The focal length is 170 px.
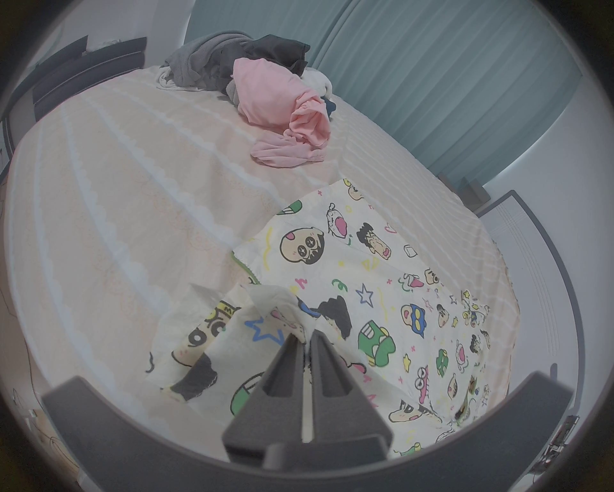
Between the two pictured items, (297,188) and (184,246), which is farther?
(297,188)

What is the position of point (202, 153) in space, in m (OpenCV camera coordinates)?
(-0.134, -0.119, 0.175)

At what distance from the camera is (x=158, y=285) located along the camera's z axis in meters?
0.099

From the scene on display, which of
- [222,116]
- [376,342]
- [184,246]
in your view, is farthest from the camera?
[222,116]

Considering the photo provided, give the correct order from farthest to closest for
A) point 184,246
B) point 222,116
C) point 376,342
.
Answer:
point 222,116 > point 376,342 > point 184,246

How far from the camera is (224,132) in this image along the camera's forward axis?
0.212 meters

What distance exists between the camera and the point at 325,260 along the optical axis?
0.560 feet

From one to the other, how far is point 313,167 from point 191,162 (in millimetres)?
180

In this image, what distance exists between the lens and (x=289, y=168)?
0.230 meters

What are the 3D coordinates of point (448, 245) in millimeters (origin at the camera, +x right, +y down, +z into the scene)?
(423, -2, 401)

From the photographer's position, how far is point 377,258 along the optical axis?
0.195 meters

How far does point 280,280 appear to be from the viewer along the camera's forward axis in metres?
0.140

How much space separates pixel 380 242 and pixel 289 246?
14.3 cm

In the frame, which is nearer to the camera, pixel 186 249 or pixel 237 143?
pixel 186 249

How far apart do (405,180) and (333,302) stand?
20.69 inches

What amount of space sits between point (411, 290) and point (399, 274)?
0.033 metres

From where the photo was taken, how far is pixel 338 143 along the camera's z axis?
1.182ft

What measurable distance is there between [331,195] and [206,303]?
197 millimetres

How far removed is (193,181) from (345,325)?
0.709 feet

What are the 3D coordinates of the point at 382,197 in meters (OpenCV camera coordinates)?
(0.158, -0.101, 0.319)

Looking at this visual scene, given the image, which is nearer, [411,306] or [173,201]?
[173,201]

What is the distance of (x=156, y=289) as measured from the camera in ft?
0.317

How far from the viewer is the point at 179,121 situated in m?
0.185
